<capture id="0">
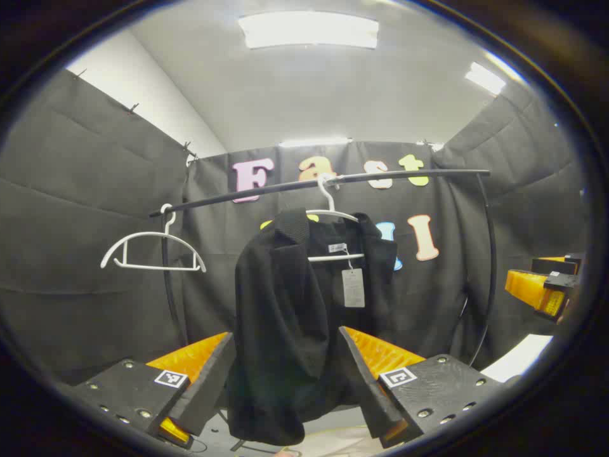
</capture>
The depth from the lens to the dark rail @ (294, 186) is 17.4 inches.
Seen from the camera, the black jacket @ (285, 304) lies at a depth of 10.5 inches.
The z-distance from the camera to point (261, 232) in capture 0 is 12.0 inches.
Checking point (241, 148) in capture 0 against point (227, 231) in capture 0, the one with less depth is point (227, 231) in capture 0.
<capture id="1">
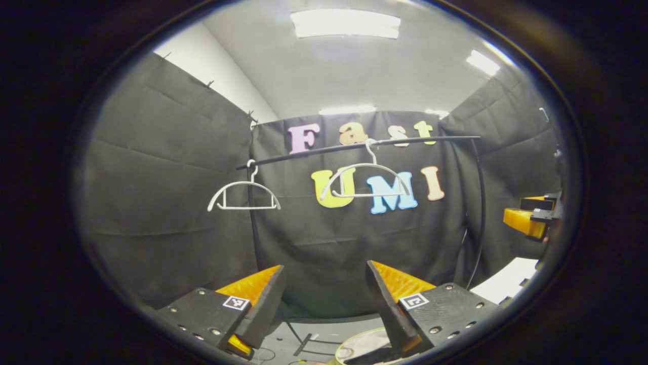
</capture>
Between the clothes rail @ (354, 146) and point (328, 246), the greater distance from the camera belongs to point (328, 246).
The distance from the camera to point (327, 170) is 47.3 inches.
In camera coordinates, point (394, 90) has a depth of 78.8 inches.
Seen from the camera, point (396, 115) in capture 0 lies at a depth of 78.0 inches.
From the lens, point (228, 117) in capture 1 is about 42.2 inches away.
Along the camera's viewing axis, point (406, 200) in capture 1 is 39.7 inches out.
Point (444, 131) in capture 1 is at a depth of 41.7 inches.
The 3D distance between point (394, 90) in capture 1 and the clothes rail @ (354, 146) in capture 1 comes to 94.6 inches.
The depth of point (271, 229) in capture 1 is 43.0 inches.
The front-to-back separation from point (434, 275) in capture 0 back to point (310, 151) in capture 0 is 17.5 inches.
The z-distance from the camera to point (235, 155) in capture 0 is 52.2 inches.
